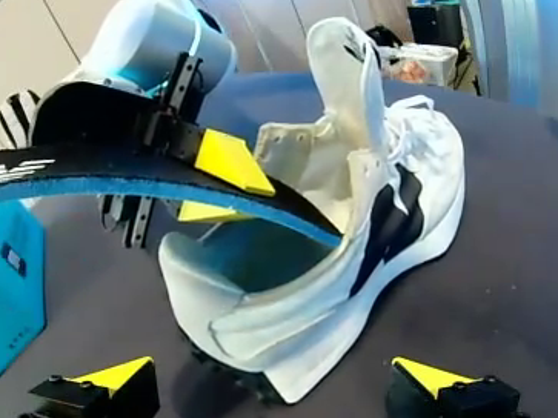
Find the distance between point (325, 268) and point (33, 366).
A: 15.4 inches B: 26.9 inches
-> A
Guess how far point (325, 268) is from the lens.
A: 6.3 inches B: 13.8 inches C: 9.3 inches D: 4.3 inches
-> A
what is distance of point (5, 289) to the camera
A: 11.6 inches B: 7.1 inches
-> A
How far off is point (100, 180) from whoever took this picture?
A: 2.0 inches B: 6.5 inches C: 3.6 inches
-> C
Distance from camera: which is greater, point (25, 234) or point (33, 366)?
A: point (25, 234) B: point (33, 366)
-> A
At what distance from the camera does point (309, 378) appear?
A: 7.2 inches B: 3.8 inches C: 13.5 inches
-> A
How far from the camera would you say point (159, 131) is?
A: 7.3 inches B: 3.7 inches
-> A
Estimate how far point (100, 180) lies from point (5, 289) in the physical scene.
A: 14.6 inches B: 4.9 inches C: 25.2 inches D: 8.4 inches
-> A
